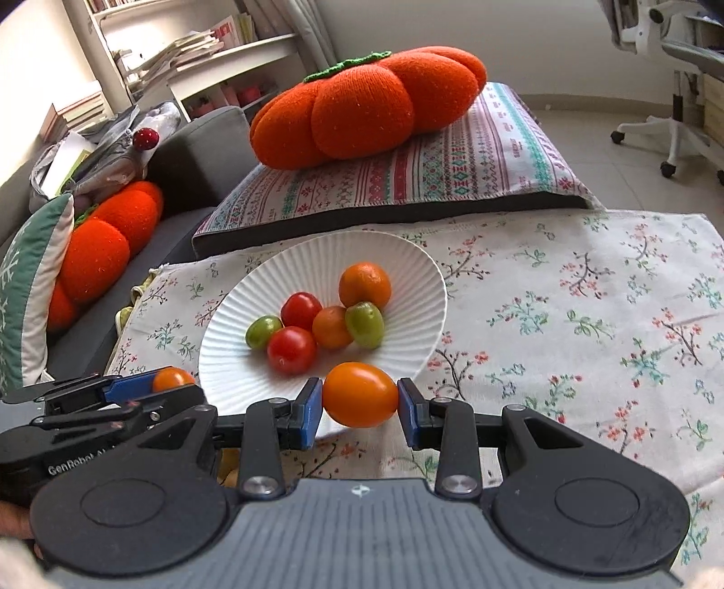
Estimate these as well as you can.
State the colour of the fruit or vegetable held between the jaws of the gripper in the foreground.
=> Orange
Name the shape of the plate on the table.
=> Round
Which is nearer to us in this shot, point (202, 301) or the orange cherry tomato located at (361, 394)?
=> The orange cherry tomato located at (361, 394), by the look of it.
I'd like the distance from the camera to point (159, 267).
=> It's 46.6 cm away.
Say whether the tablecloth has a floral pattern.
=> Yes, it does
